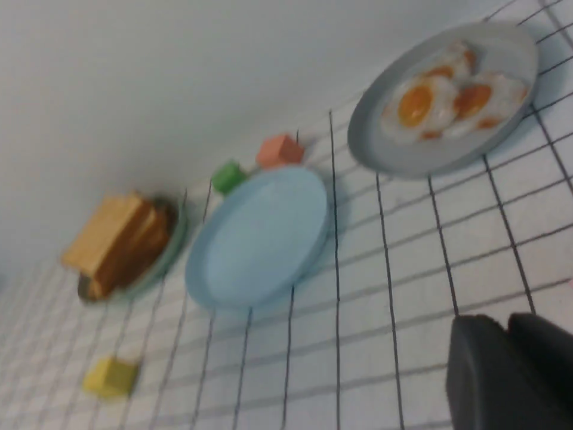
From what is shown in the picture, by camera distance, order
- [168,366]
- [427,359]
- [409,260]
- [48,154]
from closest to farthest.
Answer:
[427,359]
[409,260]
[168,366]
[48,154]

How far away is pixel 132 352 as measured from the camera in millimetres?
598

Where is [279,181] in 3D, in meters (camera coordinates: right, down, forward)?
(-0.008, -0.037, 0.597)

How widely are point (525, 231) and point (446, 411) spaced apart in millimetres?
137

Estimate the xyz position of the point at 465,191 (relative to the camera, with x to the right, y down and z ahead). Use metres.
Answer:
(0.144, -0.019, 0.437)

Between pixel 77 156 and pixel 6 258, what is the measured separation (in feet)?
1.005

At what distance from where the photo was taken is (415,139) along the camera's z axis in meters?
0.507

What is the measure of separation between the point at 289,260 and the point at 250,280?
0.156 feet

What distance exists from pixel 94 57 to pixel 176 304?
0.294 m

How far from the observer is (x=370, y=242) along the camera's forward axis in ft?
1.543

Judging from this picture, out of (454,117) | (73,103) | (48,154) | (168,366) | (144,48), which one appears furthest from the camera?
(48,154)

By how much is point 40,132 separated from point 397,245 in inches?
19.53

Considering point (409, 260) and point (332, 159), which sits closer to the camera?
point (409, 260)

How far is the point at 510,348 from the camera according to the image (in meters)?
0.096

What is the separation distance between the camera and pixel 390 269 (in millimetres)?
440

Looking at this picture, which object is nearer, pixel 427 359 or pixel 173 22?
pixel 427 359

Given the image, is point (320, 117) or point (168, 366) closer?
point (168, 366)

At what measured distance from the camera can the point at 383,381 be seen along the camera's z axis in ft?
1.261

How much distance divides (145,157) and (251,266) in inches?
10.66

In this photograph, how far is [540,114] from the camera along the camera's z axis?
43.3cm

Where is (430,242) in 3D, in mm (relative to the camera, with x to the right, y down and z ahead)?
(114, 22, 430)

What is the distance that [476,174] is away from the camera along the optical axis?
1.445ft

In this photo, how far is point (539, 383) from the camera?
0.086m
